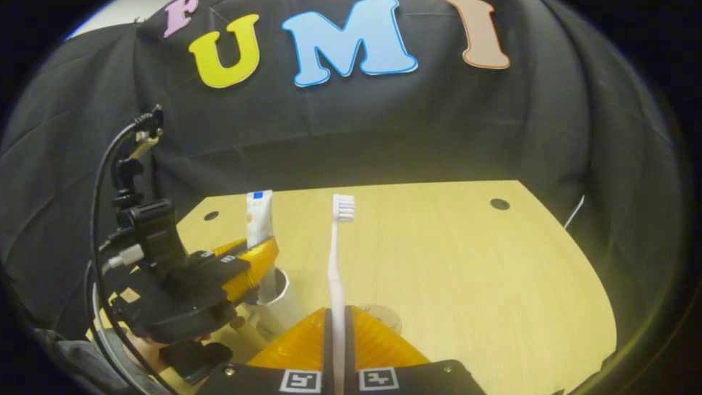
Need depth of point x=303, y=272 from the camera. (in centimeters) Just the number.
39.0
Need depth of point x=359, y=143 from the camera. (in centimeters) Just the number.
66.9
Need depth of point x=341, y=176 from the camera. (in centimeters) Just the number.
74.1
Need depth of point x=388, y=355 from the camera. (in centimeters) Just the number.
7.9
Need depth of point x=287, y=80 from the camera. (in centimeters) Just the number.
60.8
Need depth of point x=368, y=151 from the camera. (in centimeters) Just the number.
67.5
